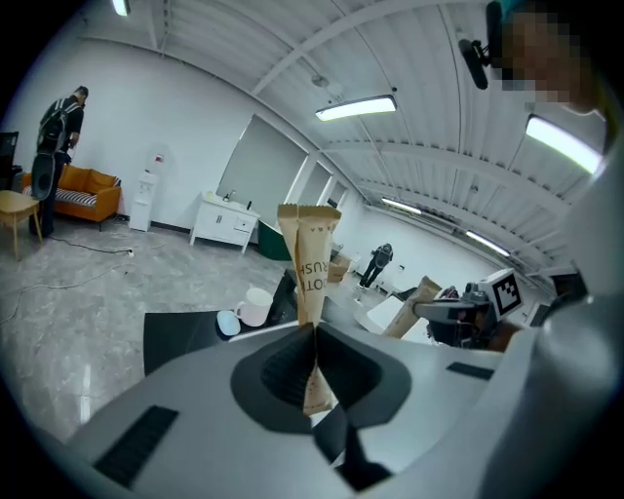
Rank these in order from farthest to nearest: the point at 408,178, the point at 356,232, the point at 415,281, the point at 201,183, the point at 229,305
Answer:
the point at 356,232, the point at 415,281, the point at 408,178, the point at 201,183, the point at 229,305

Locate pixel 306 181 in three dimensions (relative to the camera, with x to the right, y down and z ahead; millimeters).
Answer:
(-132, -1741, 3451)

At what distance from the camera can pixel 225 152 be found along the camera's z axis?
81.55 inches

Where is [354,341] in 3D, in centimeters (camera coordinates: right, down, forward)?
(2.6, 5.4, 7.9)

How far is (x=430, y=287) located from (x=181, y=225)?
3172mm

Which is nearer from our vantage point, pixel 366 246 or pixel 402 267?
pixel 402 267

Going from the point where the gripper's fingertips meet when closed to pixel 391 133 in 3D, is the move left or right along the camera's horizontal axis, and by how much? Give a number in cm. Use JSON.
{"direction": "right", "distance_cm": 122.8}

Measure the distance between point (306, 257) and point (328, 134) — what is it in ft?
11.523

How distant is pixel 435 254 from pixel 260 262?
4.756m

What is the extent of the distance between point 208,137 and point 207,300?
99.17 inches

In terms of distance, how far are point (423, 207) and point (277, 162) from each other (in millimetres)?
3962

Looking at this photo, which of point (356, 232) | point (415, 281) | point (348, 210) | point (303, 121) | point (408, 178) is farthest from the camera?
point (356, 232)

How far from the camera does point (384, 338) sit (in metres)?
0.077

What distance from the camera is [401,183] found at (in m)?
3.063

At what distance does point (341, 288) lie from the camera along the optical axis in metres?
3.331

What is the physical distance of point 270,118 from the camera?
2220 mm

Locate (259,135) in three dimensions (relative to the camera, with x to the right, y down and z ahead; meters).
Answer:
(-1.006, -2.239, 2.321)

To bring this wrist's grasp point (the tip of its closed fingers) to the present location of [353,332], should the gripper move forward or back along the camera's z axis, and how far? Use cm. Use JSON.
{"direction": "back", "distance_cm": 2.3}

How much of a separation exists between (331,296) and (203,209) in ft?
8.605

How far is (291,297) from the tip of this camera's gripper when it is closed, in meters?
0.363

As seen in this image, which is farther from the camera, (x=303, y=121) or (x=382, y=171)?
(x=382, y=171)

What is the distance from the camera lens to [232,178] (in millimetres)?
2417

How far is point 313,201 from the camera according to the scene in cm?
393.8

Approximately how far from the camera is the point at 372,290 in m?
4.320

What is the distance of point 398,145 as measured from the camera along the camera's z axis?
1.872m

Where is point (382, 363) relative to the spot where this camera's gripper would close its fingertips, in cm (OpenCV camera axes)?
(2.9, 0.5, -4.8)

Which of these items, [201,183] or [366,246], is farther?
[366,246]
